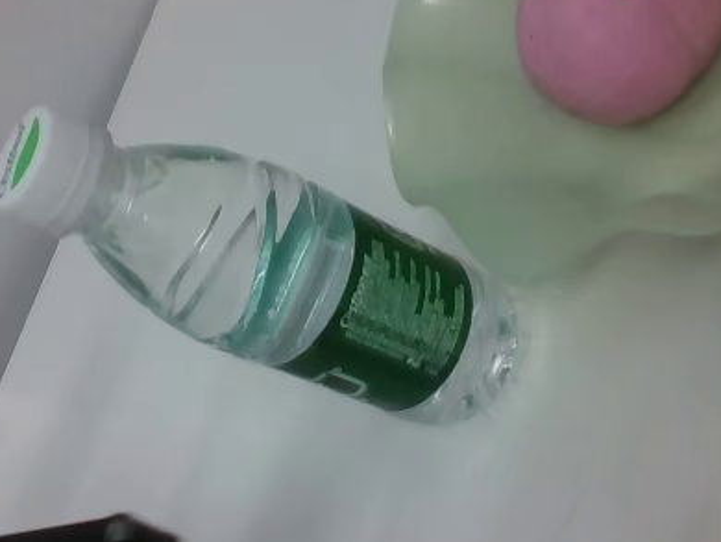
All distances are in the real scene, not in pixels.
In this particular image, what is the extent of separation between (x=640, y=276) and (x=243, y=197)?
13.1cm

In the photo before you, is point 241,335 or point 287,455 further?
point 287,455

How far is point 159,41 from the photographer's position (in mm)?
731

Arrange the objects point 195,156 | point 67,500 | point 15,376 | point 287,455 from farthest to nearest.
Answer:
point 15,376, point 67,500, point 287,455, point 195,156

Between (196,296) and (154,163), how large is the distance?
0.133 feet

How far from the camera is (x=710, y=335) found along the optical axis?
1.092 feet

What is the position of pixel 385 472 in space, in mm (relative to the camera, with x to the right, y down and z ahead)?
(9, 76, 419)

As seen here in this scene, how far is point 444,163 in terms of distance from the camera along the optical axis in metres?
0.383

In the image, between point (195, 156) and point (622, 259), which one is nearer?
point (195, 156)

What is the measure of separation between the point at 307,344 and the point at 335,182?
0.605 feet

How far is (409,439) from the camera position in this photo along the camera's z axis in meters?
0.415

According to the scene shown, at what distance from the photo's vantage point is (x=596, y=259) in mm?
377

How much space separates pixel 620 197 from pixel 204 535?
244 millimetres

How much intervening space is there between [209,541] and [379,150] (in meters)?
0.186

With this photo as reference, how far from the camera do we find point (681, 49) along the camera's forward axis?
1.123 ft

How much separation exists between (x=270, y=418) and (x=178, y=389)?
85mm

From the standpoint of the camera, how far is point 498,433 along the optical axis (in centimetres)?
38.3

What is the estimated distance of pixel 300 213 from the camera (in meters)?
0.332

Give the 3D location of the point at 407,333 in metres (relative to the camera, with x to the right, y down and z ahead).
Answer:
(0.015, 0.020, 0.354)

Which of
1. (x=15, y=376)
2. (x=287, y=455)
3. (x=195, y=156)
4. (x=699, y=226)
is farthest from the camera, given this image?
(x=15, y=376)

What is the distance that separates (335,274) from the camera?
1.103 feet

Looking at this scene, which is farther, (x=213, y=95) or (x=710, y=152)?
(x=213, y=95)

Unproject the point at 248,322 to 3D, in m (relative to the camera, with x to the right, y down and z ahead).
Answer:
(-0.033, 0.015, 0.333)
